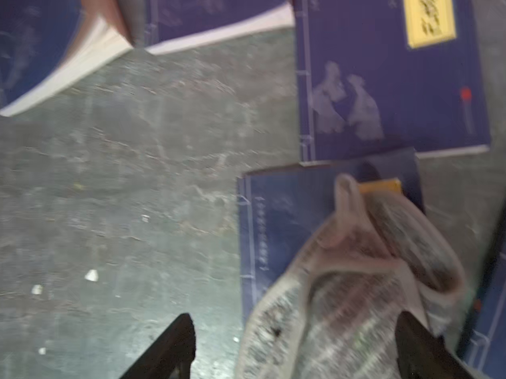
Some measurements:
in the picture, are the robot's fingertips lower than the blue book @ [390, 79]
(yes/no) yes
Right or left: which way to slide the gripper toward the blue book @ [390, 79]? right
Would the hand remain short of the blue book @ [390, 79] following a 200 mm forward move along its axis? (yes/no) no
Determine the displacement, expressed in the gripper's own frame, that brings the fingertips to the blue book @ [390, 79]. 71 mm right, then 60 mm up, then 151 mm forward
